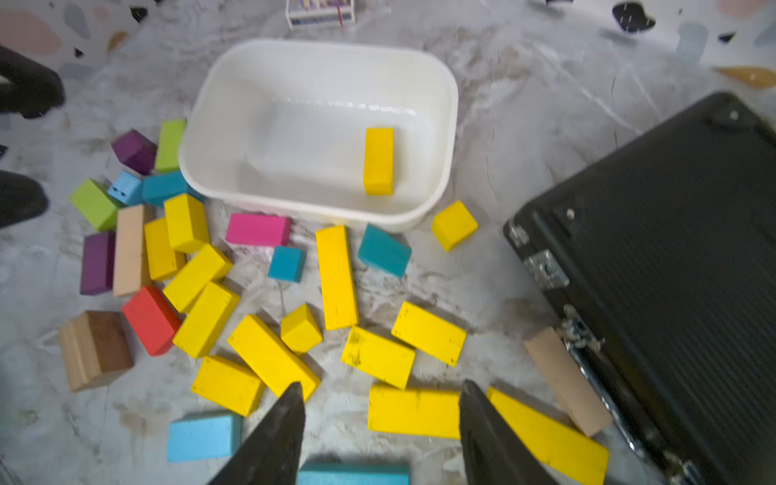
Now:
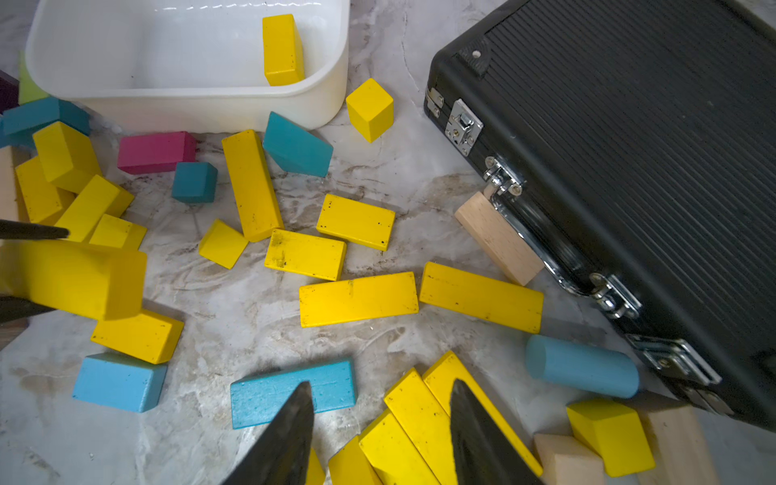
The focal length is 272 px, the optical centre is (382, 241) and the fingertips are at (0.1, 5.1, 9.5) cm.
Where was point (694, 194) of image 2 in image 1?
out of view
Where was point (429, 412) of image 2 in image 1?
out of view
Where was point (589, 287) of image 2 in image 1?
[661, 462]
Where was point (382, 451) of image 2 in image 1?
out of view
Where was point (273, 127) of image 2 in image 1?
[368, 237]
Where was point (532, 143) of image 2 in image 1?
[620, 315]
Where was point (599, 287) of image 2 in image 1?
[674, 469]
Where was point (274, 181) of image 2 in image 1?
[355, 274]
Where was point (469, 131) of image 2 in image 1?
[553, 279]
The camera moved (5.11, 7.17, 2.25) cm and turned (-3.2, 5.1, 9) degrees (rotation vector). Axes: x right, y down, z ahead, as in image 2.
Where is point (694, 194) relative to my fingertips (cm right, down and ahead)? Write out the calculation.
In image 1: out of view, so can't triangulate
Depth ≈ 16.9 cm
Right of the camera ≈ 19.5 cm
Down from the camera ≈ -2.7 cm
From the fingertips = (right, down, depth) − fingertips = (19.5, -2.7, 16.9) − (0.1, 5.1, 9.5) = (19.4, -7.8, 7.4) cm
Between the fingers? no
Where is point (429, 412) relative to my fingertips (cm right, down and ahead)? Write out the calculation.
In image 1: out of view, so can't triangulate
Depth ≈ 19.1 cm
Right of the camera ≈ 3.4 cm
Down from the camera ≈ 11.2 cm
From the fingertips = (right, down, depth) − fingertips = (3.4, 11.2, 19.1) − (0.1, 5.1, 9.5) = (3.3, 6.1, 9.6) cm
Between the fingers? no
